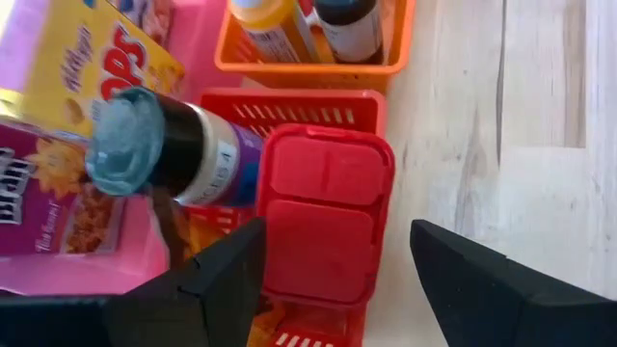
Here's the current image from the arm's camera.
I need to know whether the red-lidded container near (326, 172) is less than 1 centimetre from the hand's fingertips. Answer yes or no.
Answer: no
